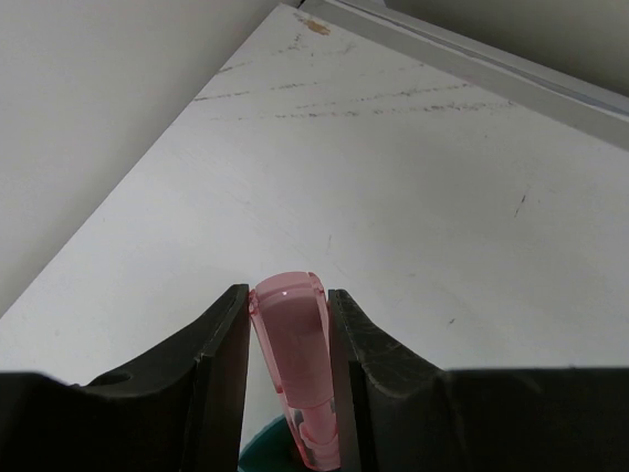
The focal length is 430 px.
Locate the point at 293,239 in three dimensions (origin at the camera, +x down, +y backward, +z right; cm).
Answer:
(0.3, -32.6, -1.6)

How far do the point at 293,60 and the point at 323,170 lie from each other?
122 millimetres

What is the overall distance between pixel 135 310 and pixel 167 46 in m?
0.231

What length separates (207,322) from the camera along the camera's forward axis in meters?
0.107

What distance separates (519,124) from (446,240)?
0.101m

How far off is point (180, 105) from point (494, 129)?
28.5 centimetres

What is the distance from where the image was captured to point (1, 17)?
0.947 feet

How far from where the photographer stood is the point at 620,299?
0.826 ft

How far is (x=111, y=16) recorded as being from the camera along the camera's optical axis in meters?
0.337

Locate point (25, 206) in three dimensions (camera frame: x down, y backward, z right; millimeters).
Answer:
(-26, -363, -247)

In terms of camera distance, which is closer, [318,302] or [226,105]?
[318,302]

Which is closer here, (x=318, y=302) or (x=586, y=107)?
(x=318, y=302)

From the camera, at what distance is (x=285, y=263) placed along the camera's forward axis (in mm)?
321

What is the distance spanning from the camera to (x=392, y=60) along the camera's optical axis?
0.362 m

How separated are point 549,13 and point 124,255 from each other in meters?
0.390

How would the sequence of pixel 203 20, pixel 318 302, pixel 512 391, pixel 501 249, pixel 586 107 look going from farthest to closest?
pixel 203 20
pixel 586 107
pixel 501 249
pixel 318 302
pixel 512 391

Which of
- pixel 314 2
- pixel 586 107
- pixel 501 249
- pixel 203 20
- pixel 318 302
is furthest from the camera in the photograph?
pixel 314 2

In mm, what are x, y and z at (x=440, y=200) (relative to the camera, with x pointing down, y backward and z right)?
(-25, -305, 88)

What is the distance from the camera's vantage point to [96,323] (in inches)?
13.72

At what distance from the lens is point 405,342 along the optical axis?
276 mm

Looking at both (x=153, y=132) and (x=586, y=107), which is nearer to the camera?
(x=586, y=107)

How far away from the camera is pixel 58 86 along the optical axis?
33.5cm

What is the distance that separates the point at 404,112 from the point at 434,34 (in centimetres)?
8.9
